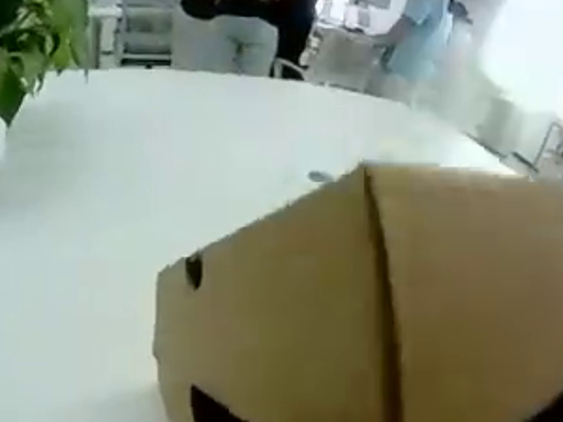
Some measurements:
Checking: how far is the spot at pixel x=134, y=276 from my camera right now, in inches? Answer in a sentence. From the viewpoint of this photo, the spot at pixel x=134, y=276 is 11.7in away.
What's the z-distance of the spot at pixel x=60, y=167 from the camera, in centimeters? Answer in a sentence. Relative to the camera, the spot at pixel x=60, y=167 sits at a depth of 41.9cm.
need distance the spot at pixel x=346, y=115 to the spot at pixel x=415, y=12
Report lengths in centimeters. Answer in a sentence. A straight line from the spot at pixel x=346, y=115 to the spot at pixel x=415, y=12 would be 168.9cm long.
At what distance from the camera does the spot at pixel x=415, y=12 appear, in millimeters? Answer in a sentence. From where the picture was taken, the spot at pixel x=415, y=12 is about 2051mm away.
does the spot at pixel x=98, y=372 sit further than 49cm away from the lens no
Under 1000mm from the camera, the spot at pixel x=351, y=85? no
